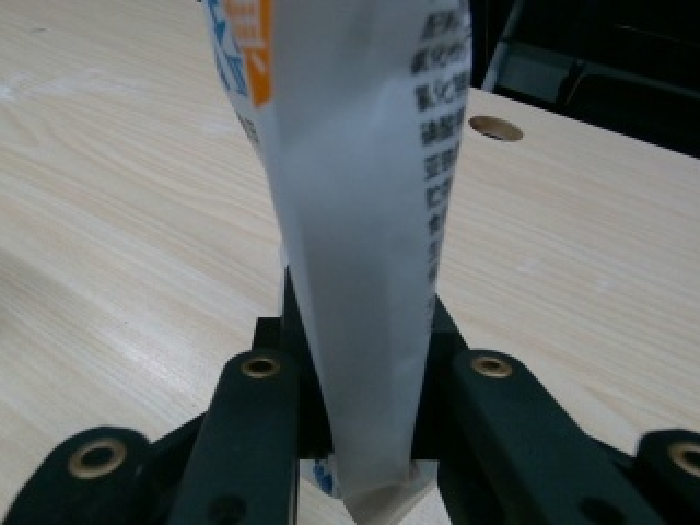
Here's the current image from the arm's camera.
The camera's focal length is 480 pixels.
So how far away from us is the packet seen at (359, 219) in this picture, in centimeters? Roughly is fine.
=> 5
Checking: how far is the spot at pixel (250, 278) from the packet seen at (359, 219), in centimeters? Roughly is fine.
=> 20
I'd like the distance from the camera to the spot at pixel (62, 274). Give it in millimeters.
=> 224
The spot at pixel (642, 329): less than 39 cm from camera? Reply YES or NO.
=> YES
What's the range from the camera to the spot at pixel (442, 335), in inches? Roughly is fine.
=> 3
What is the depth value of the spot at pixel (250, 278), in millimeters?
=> 245
